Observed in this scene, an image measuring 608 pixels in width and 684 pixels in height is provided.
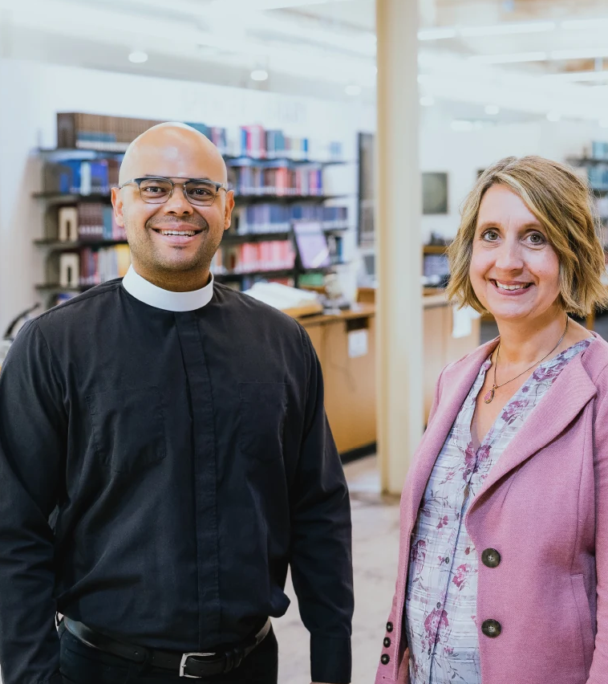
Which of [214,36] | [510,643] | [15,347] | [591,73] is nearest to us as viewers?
[510,643]

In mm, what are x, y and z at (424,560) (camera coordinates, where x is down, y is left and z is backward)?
(338, -187, -1501)

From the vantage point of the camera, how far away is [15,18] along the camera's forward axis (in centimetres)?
958

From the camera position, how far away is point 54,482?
5.35 ft

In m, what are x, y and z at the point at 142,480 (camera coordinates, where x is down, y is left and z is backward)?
(0.23, 0.27, -1.63)

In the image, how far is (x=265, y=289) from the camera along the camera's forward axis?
6453 millimetres

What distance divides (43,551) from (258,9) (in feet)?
33.5

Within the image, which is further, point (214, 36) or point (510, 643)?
point (214, 36)

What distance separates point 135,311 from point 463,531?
68cm

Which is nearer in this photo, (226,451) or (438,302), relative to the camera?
(226,451)

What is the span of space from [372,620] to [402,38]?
10.1 feet

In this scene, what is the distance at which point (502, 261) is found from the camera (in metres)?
1.41

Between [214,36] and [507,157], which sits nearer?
[507,157]

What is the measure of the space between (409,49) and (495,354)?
159 inches

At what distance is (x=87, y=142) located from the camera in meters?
8.65

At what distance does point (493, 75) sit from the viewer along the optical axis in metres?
12.5

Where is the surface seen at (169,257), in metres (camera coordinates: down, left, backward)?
(-0.14, 0.23, -1.66)

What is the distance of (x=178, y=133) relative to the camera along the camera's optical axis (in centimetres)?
167

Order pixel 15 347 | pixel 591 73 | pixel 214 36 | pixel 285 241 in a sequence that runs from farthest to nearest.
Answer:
1. pixel 591 73
2. pixel 285 241
3. pixel 214 36
4. pixel 15 347

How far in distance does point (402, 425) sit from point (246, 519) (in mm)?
3966

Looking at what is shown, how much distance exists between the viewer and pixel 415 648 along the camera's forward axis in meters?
1.50

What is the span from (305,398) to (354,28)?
11.9 metres

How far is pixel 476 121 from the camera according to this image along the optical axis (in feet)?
58.6
